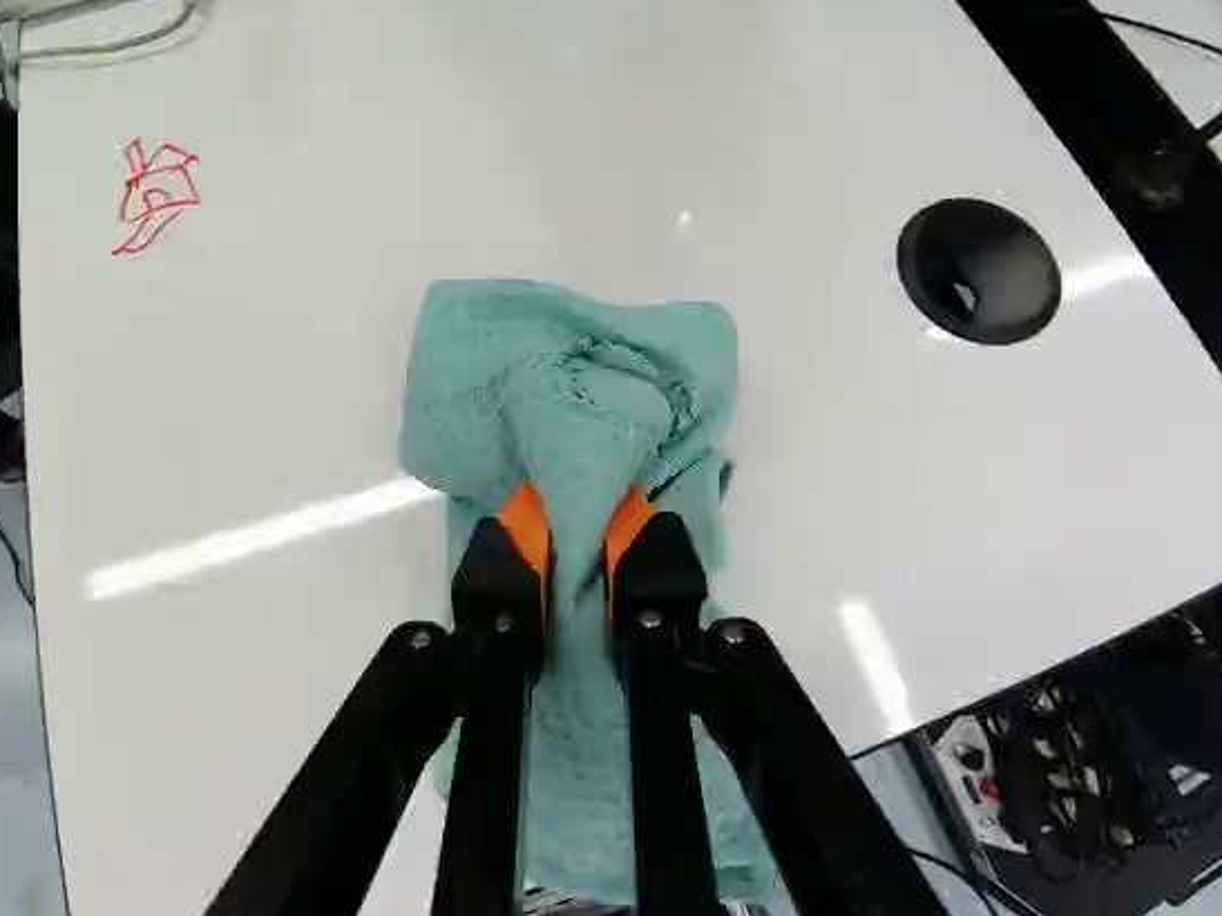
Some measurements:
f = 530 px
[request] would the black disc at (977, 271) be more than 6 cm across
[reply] yes
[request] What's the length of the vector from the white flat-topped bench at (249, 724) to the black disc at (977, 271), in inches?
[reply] 16.3 in or so.
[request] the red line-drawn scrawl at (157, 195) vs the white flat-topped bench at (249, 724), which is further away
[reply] It would be the red line-drawn scrawl.
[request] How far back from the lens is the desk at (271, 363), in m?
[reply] Roughly 0.269 m.
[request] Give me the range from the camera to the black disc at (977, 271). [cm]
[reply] It's roughly 29.0 cm from the lens.
